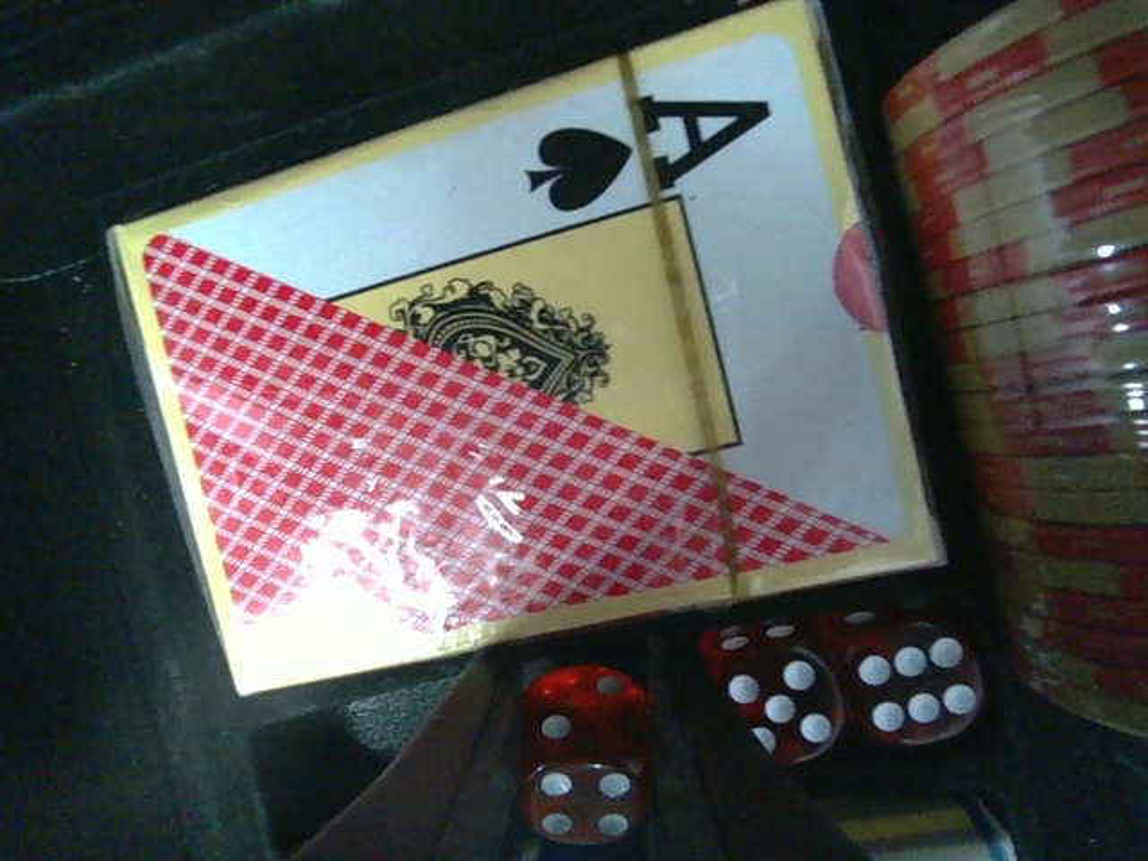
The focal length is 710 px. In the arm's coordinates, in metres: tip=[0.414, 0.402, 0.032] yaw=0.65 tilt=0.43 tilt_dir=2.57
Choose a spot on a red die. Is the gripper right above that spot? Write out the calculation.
Red die: at (587, 718)
Where the gripper would land: (582, 678)
Error right in the picture ≈ 0.002 m
Error up in the picture ≈ -0.003 m
Picture right, in the arm's axes = (cos(yaw), sin(yaw)) = (cos(0.65), sin(0.65)) = (0.796, 0.605)
Picture up, in the arm's axes = (-sin(yaw), cos(yaw)) = (-0.605, 0.796)
Move = error right × picture right + error up × picture up = 0.002 × (0.796, 0.605) + (-0.003) × (-0.605, 0.796) = (0.003, -0.001) m
Target = tip + move = (0.414, 0.402) + (0.003, -0.001) = (0.417, 0.401) m
Length of the move = √(0.003² + (-0.001)²) = 0.003 m
Lined up (within 0.02 m)? 0.003 < 0.02, so yes
